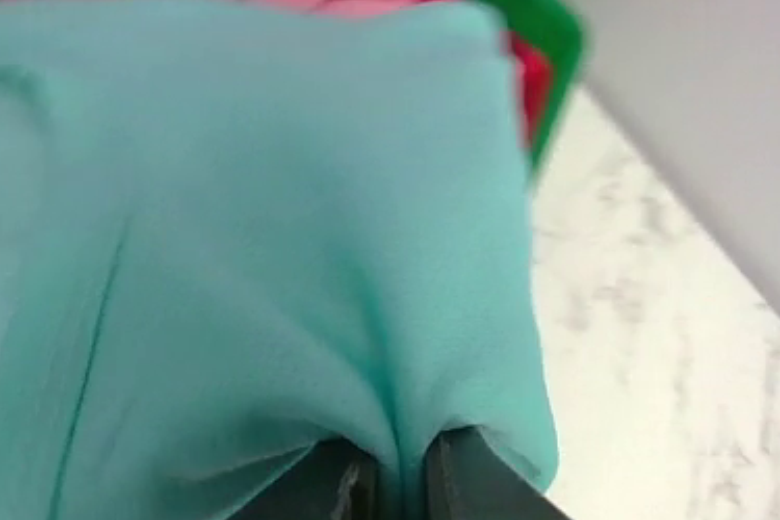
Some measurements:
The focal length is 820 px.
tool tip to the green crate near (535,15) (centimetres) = 38.1
